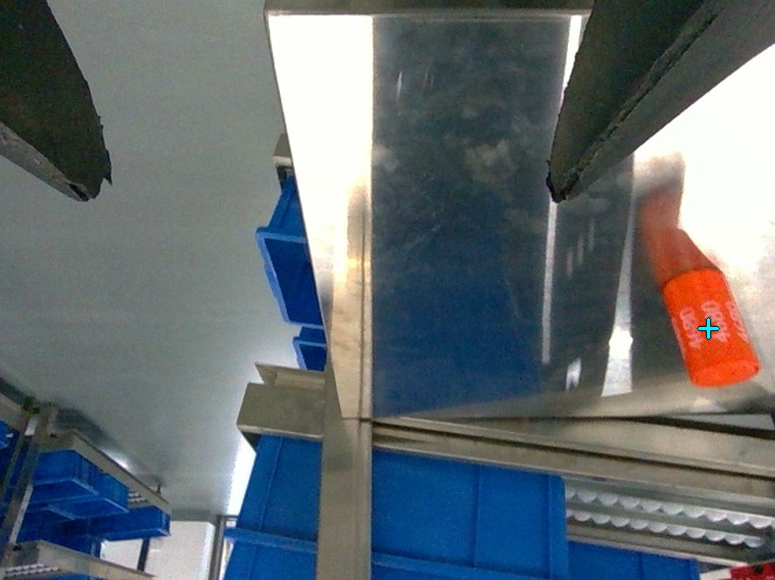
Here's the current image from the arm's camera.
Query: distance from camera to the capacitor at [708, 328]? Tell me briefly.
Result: 41.1cm from the camera.
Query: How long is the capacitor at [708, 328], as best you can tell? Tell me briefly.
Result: Roughly 9.4cm.
